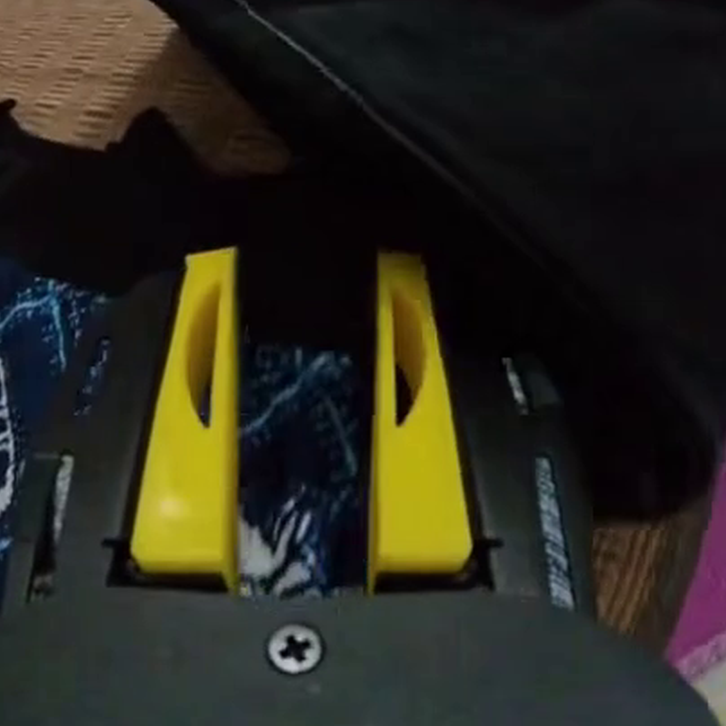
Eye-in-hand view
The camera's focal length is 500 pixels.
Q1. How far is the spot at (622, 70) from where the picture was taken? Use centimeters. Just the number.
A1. 10.4

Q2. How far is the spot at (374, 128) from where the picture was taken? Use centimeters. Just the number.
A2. 12.1

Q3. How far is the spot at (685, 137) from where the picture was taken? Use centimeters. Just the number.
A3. 9.9

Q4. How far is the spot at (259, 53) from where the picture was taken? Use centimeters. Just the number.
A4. 13.8

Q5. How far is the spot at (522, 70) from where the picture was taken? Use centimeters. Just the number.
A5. 11.2

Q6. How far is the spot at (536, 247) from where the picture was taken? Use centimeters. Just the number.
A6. 10.9

